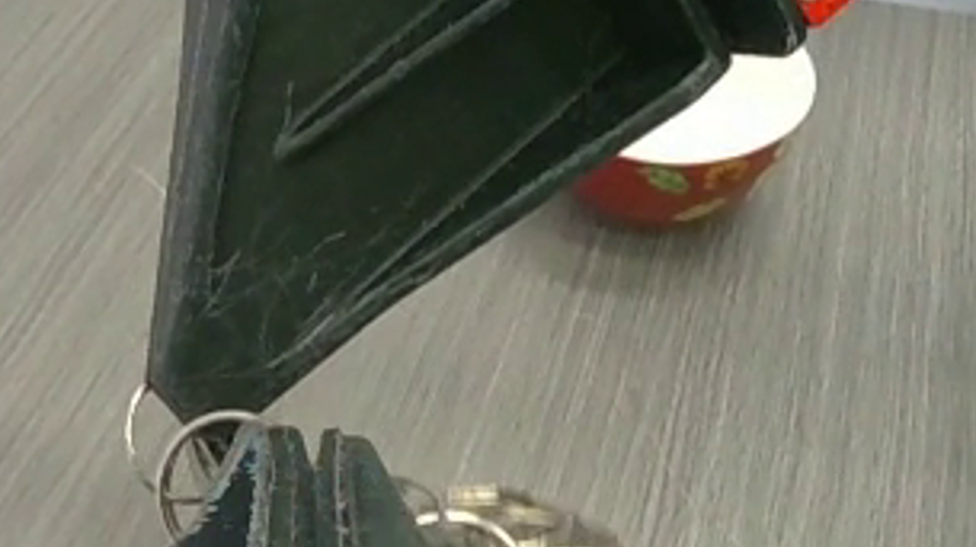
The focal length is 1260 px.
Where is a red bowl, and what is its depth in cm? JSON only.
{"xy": [702, 161], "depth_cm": 47.1}
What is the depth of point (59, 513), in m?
0.460
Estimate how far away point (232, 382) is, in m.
0.156
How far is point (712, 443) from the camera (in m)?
0.460
